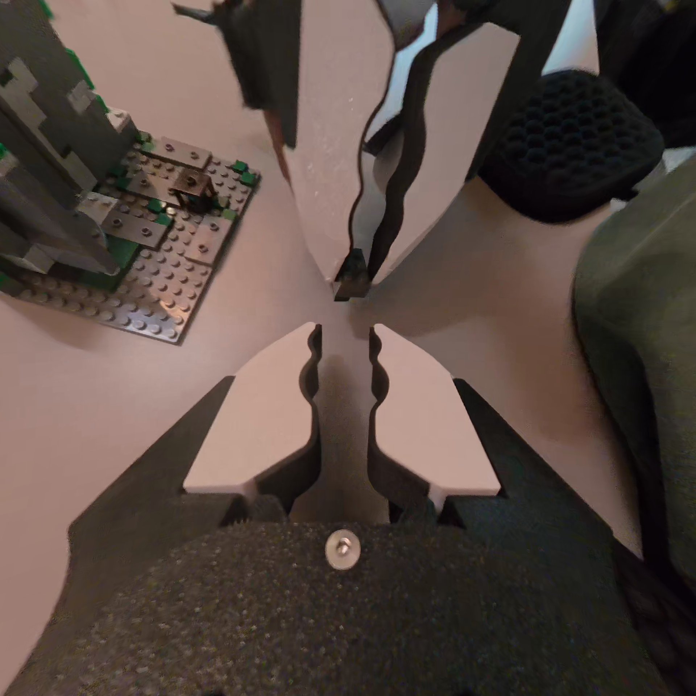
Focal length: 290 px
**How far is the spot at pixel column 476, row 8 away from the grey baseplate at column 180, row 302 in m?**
Roughly 0.167 m.

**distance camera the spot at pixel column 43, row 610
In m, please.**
It's 0.113 m away.

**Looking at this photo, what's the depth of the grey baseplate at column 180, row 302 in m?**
Its depth is about 0.160 m.

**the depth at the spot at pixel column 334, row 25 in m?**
0.077 m.

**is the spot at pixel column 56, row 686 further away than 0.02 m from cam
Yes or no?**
Yes.

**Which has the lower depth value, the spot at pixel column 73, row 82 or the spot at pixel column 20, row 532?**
The spot at pixel column 20, row 532 is closest.

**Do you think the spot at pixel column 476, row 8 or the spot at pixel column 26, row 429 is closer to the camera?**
The spot at pixel column 476, row 8.

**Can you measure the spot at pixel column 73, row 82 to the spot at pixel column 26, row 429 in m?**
approx 0.170 m

